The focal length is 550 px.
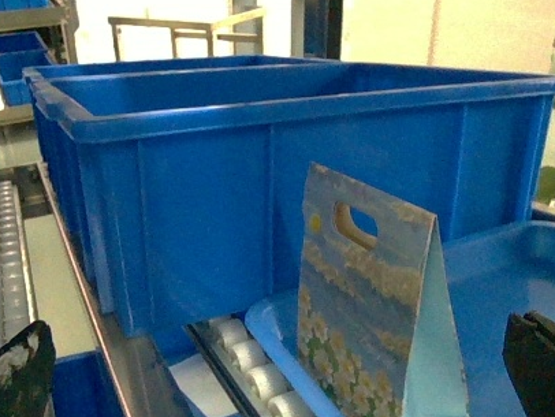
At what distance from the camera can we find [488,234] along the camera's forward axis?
559mm

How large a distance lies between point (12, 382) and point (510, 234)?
1.823ft

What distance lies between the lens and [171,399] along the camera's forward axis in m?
0.35

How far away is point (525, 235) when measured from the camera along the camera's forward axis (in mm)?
572

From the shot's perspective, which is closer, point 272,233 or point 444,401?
point 444,401

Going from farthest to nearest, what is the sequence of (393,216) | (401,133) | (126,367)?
(401,133)
(126,367)
(393,216)

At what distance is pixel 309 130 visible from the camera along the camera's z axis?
43.7 cm

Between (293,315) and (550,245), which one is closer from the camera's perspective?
(293,315)

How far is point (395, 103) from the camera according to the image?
1.526ft

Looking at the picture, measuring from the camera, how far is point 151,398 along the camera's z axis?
35.5 centimetres

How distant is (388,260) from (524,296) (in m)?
0.27

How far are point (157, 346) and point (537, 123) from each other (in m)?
0.43

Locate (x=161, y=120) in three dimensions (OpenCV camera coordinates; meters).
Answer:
(-0.078, -0.059, 0.367)

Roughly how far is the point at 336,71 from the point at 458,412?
603 millimetres

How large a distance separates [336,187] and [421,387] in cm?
12.3

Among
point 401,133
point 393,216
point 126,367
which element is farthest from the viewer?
point 401,133

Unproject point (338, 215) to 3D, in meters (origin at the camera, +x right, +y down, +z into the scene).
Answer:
(0.037, 0.004, 0.348)

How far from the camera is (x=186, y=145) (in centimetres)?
39.1

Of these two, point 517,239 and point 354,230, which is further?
point 517,239

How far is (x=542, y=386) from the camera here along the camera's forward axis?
0.316 feet

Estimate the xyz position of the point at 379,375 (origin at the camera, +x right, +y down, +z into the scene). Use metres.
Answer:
(0.057, 0.095, 0.317)

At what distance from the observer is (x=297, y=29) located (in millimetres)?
1010

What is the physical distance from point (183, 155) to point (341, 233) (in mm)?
129
